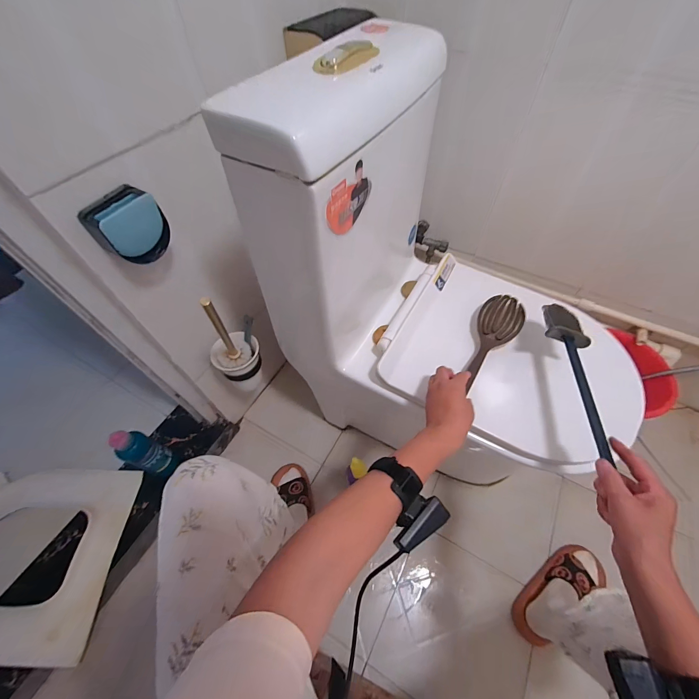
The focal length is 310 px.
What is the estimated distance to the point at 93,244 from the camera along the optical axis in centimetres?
43.3

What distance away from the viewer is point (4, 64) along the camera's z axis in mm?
314

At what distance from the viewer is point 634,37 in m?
0.520

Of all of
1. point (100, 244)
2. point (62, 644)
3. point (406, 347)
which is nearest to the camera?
point (100, 244)

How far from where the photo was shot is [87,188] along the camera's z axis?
0.403 metres

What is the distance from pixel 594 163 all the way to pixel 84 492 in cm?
148.0

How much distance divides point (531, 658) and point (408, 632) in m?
0.253

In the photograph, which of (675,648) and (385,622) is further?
(385,622)

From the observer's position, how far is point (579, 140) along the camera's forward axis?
65.2 centimetres

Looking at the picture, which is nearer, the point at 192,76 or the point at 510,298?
the point at 192,76

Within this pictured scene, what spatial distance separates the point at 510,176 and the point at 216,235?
2.273 feet

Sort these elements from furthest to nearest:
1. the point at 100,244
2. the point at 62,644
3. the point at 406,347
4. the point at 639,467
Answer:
the point at 62,644 → the point at 406,347 → the point at 100,244 → the point at 639,467

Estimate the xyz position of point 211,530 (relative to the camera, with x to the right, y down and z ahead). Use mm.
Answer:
(-161, 211, 364)

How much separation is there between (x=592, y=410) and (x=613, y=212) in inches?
21.42

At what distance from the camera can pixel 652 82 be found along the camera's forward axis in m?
0.548

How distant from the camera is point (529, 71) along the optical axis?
60.6 cm

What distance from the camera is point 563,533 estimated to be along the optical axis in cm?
78.4

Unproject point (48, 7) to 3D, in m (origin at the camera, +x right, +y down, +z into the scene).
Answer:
(-0.317, -0.360, 0.328)

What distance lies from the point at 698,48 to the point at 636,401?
22.62 inches

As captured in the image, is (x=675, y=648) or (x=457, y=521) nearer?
(x=675, y=648)

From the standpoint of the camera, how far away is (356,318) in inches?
25.37

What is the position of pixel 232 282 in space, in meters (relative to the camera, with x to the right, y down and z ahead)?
(-0.251, -0.143, 0.671)

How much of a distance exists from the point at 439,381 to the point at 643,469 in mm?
247
